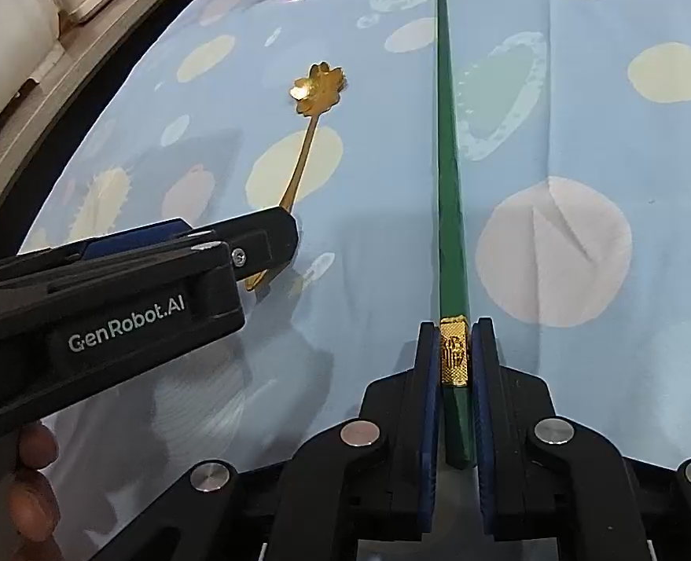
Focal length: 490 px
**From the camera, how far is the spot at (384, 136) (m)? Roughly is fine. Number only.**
0.18

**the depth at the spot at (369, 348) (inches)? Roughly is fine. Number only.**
6

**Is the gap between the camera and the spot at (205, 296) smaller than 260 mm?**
yes

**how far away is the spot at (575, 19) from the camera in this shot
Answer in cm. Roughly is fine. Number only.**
17

